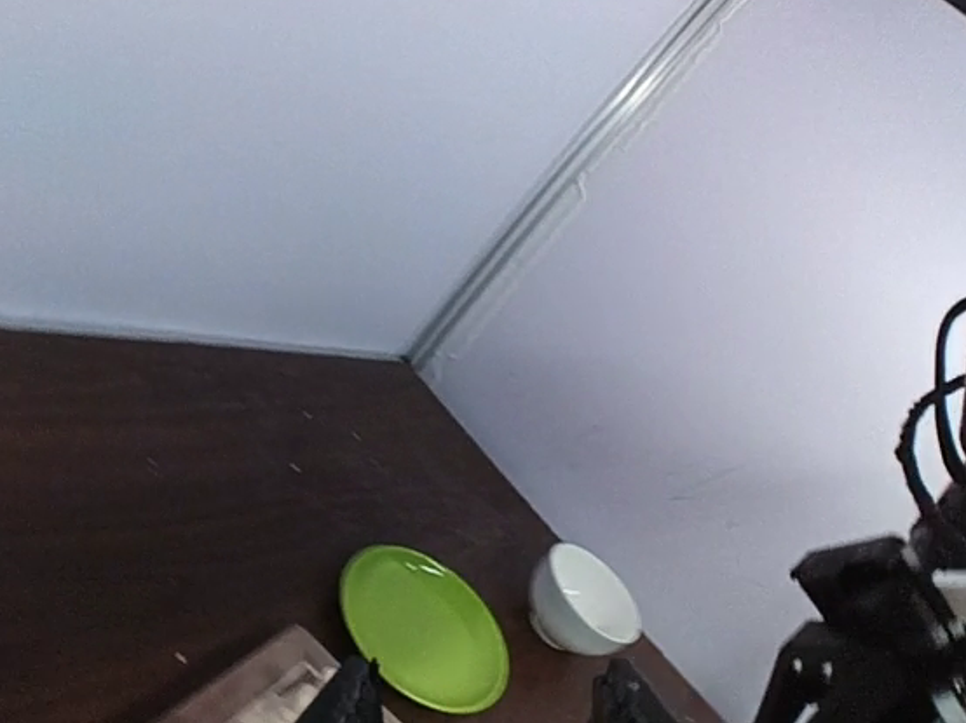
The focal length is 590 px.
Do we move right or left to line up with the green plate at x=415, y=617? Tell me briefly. Left, judging by the image.
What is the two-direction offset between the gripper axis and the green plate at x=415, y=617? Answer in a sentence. The gripper should go 5.7 centimeters to the left and 26.1 centimeters down.
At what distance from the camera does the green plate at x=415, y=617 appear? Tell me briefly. Its depth is about 43.4 centimeters.
